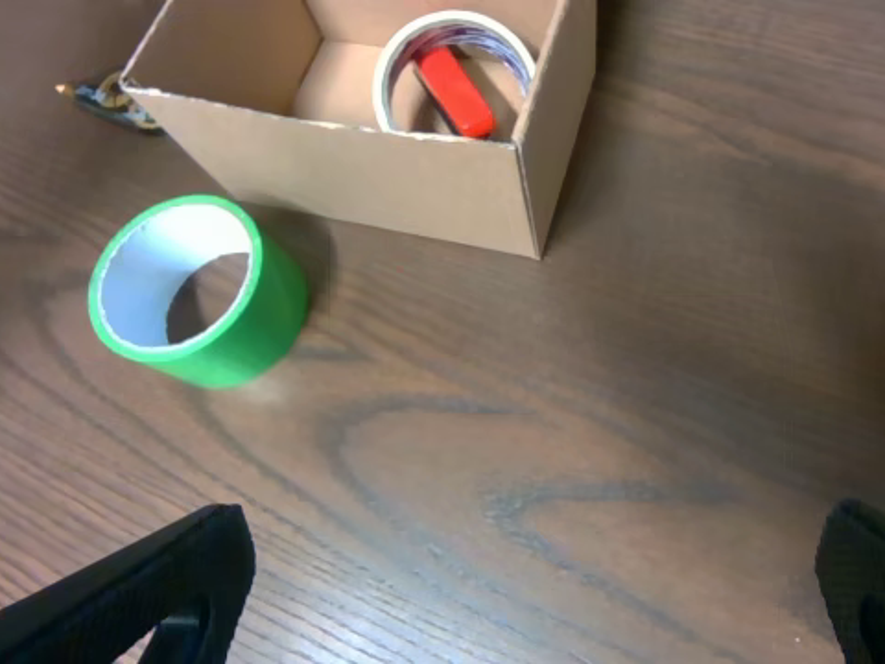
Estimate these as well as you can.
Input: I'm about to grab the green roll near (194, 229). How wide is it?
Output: Approximately 99mm.
